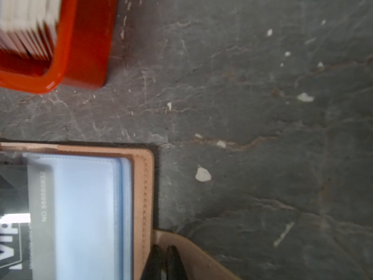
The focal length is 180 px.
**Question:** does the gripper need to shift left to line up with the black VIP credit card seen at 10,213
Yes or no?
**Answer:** yes

